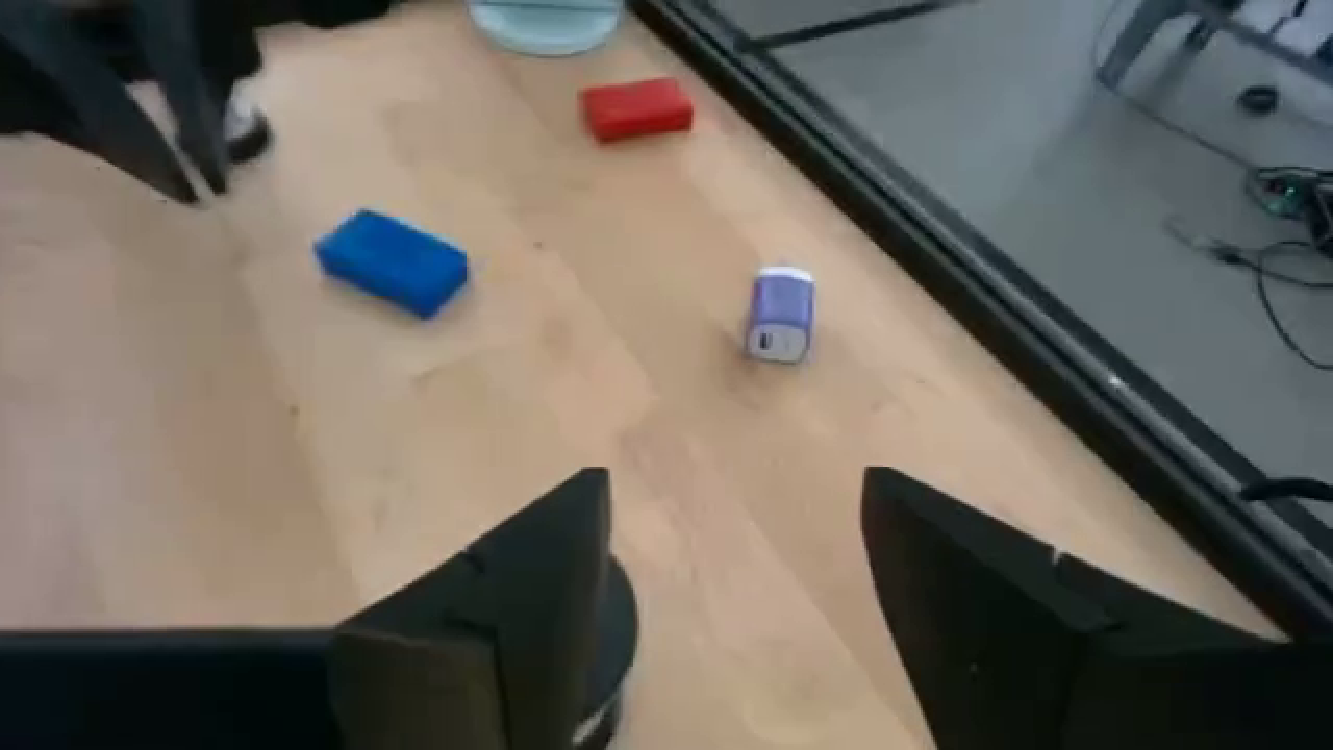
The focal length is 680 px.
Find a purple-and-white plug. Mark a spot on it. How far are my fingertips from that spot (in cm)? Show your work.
Where the fingertips would meet: at (735, 491), depth ≈ 10.9 cm
Purple-and-white plug: at (780, 332), depth ≈ 30.1 cm
Forward = object depth - fingertip depth = 30.1 - 10.9 = 19.2 cm
Right of the fingertips ≈ 3.8 cm
Down from the fingertips ≈ -3.8 cm
Straight-line distance = sqrt(forward^2 + right^2 + down^2) = sqrt(19.2^2 + 3.8^2 + (-3.8)^2) = 19.9 cm
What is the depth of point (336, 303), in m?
0.313
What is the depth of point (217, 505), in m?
0.252
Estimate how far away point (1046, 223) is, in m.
1.772
